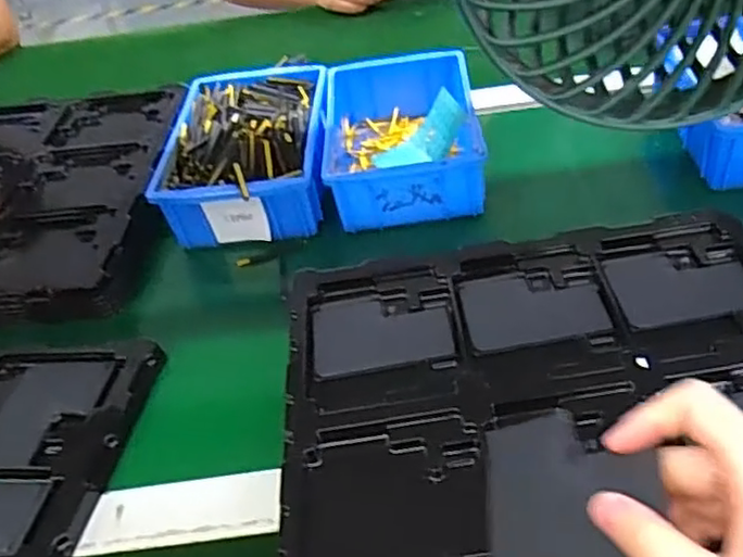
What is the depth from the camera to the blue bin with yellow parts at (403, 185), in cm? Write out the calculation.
Edge pixels: (404, 55), (404, 226)
True size across the line of sight ≈ 16.0 cm
Size in pixels = 226 − 55 = 171 px
Focal length ≈ 700 px
Distance = focal length × true size / size in pixels = 700 × 16.0 / 171 = 65.5 cm
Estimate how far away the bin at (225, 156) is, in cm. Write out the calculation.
Edge pixels: (235, 72), (235, 244)
True size across the line of sight ≈ 16.1 cm
Size in pixels = 244 − 72 = 172 px
Distance = focal length × true size / size in pixels = 700 × 16.1 / 172 = 65.5 cm
